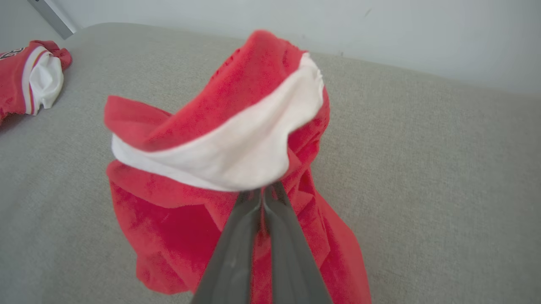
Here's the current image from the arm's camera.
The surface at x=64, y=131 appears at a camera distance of 263 millimeters.
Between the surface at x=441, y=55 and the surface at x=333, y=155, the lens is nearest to the surface at x=333, y=155.
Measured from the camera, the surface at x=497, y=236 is 163 millimeters away.
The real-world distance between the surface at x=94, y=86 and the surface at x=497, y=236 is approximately 503 millimeters.
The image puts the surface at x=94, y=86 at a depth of 302 millimeters.
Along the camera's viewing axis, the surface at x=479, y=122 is 222 millimeters out.
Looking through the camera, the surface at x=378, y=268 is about 160 millimeters away.
